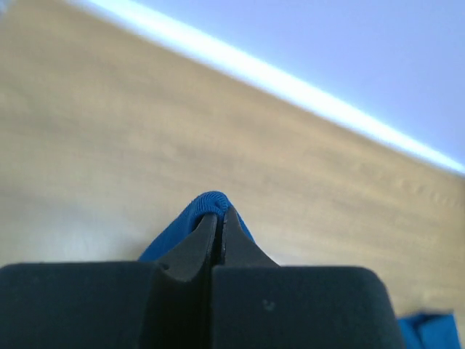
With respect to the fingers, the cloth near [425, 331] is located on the right.
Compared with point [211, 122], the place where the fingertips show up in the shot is lower.
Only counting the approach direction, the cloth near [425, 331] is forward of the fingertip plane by 0.007 m.
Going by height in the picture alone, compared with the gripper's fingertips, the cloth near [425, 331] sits lower.
